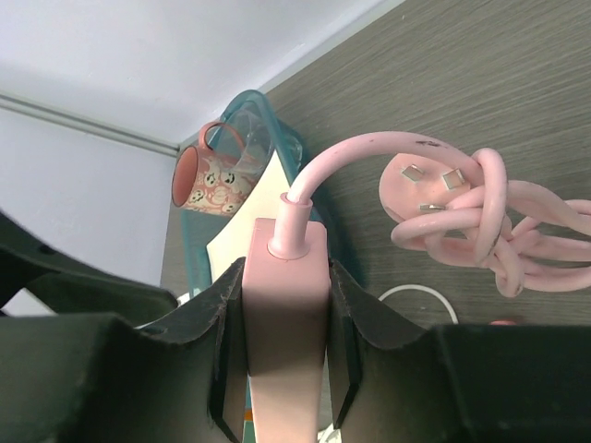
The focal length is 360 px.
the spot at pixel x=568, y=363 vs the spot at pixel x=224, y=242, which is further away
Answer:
Farther: the spot at pixel x=224, y=242
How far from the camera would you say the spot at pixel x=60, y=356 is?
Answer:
Approximately 3.2cm.
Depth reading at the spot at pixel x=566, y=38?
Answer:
Looks like 26.4cm.
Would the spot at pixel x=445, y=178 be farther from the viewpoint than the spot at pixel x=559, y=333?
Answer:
Yes
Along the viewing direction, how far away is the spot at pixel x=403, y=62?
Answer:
38.2cm.
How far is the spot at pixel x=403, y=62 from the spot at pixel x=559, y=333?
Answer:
Looks like 40.1cm.
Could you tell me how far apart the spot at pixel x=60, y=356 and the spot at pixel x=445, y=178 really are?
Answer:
Approximately 13.8cm.
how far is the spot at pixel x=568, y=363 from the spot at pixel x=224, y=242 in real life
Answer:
Approximately 49.4cm.
